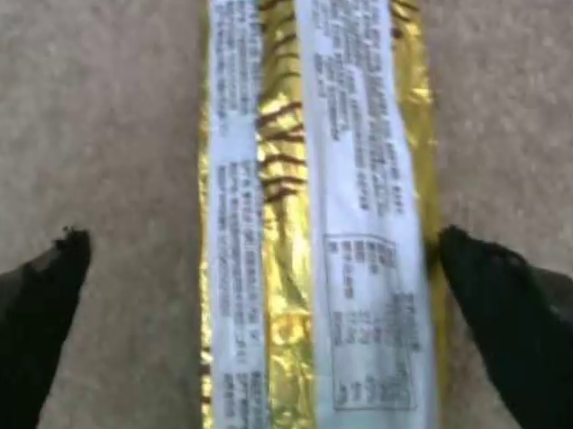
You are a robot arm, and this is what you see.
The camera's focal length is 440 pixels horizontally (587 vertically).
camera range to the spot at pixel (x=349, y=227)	12 cm.
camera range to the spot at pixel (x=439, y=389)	12 cm.
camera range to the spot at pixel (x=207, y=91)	14 cm.
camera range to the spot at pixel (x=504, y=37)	16 cm.
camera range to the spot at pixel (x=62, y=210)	14 cm.
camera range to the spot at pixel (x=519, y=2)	16 cm.
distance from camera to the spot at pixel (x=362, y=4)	14 cm.
